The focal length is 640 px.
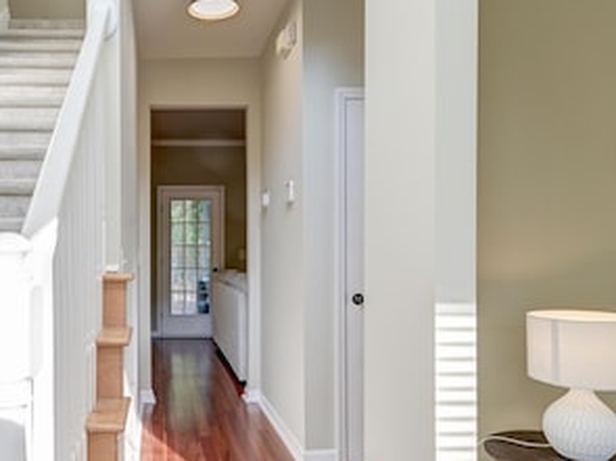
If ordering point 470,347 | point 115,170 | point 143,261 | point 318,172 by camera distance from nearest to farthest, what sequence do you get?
1. point 470,347
2. point 115,170
3. point 318,172
4. point 143,261

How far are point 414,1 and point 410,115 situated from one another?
1.13ft

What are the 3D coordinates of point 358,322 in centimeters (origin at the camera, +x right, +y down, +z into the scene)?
(25, 51, 362)

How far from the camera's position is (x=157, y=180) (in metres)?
8.41

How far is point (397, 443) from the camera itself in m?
2.19

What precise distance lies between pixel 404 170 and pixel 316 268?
1.51m

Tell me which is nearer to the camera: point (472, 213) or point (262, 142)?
point (472, 213)

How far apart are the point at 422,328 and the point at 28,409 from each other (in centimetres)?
137

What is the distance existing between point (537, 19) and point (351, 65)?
126cm

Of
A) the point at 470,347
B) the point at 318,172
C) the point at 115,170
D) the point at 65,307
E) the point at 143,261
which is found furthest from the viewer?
the point at 143,261

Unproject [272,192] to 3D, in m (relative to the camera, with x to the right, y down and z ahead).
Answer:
(-0.26, -0.25, 4.44)

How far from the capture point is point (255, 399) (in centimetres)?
478

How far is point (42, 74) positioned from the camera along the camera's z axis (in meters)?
3.42

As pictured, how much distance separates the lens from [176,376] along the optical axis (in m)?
5.73

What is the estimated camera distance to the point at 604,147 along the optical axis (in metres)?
2.59

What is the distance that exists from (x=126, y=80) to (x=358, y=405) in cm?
211

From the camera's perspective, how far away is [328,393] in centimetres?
355

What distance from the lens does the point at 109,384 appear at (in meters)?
1.76

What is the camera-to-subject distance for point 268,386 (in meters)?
4.49

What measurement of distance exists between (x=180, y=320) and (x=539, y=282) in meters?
6.46

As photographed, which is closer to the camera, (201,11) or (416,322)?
(416,322)

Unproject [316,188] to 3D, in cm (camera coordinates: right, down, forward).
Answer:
(2, -22, 359)

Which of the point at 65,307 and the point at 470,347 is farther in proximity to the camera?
the point at 470,347
